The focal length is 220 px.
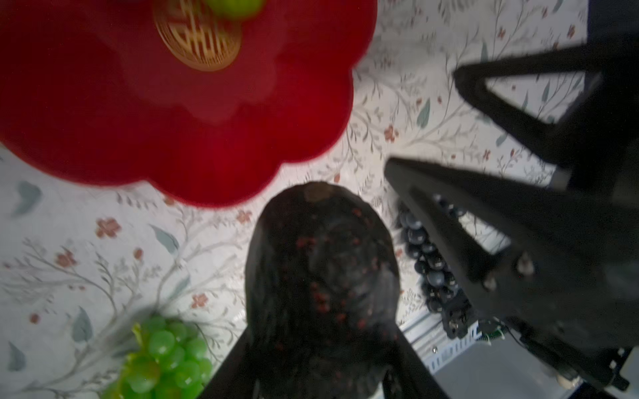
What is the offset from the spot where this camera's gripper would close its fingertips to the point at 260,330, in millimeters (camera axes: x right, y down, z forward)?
(-16, -16, -30)

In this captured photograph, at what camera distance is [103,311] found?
0.192m

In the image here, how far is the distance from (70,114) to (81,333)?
0.170m

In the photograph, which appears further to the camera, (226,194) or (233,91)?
(233,91)

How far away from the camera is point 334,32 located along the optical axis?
0.611 feet

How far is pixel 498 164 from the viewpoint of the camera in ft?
1.074

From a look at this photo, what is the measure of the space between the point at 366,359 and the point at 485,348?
1.673 feet

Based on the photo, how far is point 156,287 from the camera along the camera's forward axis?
20.3 centimetres

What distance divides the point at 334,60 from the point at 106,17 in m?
0.162

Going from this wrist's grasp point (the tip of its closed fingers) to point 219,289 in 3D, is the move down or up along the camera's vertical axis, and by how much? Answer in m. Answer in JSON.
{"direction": "down", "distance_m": 0.033}

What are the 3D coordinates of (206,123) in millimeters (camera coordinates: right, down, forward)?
(-95, -59, 188)

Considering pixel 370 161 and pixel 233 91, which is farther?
pixel 370 161

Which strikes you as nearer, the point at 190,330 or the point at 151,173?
the point at 151,173

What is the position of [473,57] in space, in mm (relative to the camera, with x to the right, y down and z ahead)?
(188, -162, 274)

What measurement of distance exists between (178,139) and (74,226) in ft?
0.338

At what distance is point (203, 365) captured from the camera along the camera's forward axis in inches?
8.04

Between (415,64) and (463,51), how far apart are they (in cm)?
7.1

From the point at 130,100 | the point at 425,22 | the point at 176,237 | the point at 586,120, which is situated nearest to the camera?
the point at 586,120

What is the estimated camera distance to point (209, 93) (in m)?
0.186

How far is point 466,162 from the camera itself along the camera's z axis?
0.304m

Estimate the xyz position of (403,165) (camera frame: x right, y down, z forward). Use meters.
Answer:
(0.038, -0.015, 0.102)

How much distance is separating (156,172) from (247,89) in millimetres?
97

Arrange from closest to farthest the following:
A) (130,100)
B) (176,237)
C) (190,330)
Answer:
(130,100) → (176,237) → (190,330)

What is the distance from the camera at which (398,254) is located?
296 millimetres

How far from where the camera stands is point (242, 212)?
0.216 m

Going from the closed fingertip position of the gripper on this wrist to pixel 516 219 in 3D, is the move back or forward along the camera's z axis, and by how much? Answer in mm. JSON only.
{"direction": "back", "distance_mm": 25}

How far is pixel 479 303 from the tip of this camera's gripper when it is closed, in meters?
0.076
